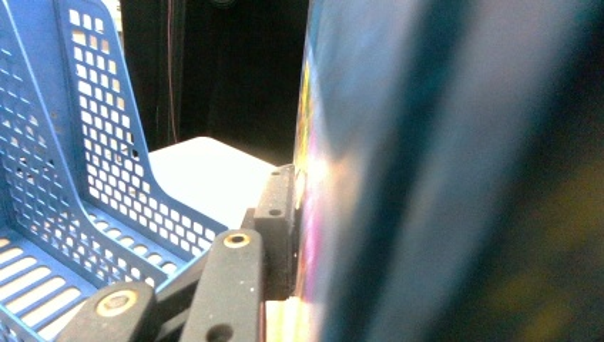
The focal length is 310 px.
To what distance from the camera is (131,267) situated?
27.9 centimetres

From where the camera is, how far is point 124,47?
1254mm

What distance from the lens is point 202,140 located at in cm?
70.2

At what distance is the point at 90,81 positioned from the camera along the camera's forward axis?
1.124 ft

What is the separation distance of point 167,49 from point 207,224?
1.309 m

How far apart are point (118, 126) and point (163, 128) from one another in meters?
1.312

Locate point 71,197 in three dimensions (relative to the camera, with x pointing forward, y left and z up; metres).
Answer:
(0.280, 0.210, -0.025)

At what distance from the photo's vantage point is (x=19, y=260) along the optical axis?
33.0 cm

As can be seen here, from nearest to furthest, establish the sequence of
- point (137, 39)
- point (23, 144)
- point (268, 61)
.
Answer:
point (23, 144)
point (137, 39)
point (268, 61)

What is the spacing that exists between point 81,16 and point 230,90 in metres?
1.336

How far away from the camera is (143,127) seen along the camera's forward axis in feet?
4.849

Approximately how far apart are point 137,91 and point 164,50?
22.2cm

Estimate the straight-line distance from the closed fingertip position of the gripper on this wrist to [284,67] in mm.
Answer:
1405

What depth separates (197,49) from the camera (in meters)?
1.493

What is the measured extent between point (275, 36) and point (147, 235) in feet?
4.035

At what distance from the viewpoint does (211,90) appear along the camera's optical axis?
166.9cm

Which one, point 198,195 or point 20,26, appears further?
point 198,195

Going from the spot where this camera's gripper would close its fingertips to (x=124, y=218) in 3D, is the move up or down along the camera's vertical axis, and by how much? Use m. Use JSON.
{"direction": "down", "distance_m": 0.057}

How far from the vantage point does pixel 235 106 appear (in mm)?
1630

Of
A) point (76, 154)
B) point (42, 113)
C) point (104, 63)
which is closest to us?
point (42, 113)

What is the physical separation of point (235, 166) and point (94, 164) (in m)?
0.274

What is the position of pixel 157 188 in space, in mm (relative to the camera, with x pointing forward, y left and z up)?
(354, 165, -21)

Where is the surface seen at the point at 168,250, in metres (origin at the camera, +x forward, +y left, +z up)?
(0.380, 0.164, -0.099)

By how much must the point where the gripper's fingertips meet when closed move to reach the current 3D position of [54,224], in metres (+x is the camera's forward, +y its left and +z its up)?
(0.202, 0.264, -0.049)

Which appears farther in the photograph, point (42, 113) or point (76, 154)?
point (76, 154)

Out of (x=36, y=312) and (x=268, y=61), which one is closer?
(x=36, y=312)
